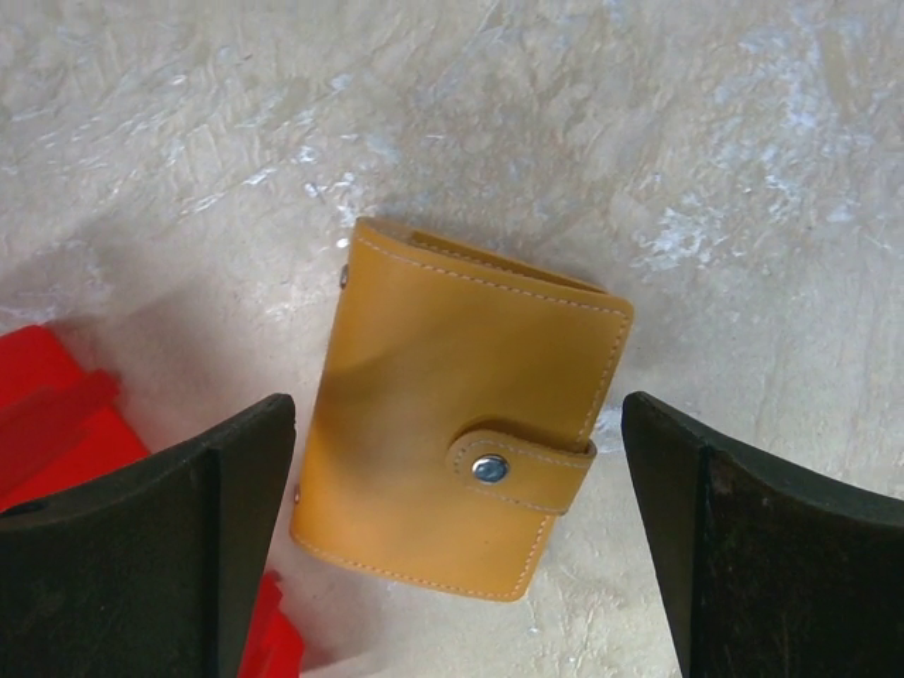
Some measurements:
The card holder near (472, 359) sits 5.5in from the camera.
